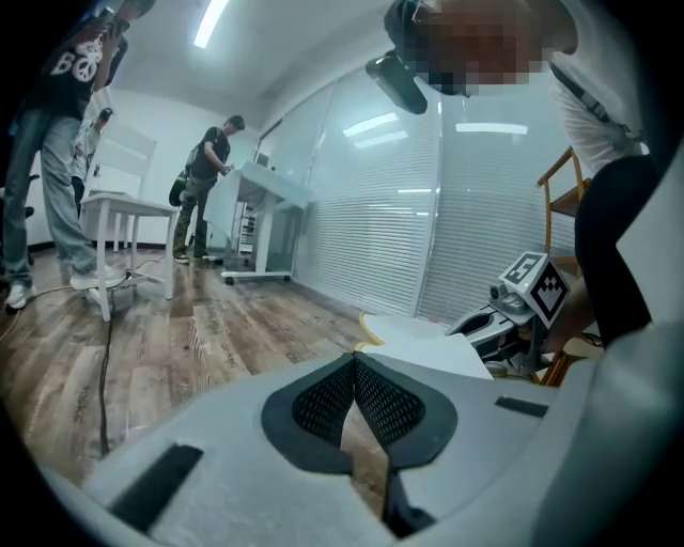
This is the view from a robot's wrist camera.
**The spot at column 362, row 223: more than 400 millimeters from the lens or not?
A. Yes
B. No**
A.

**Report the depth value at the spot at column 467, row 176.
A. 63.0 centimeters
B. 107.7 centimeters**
A.

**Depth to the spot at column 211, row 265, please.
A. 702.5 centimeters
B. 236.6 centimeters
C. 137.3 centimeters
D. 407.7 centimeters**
C.

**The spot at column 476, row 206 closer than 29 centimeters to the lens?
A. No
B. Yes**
A.

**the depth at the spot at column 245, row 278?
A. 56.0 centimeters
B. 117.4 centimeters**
B.

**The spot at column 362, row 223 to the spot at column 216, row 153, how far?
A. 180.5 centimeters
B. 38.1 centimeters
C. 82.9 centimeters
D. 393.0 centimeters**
A.

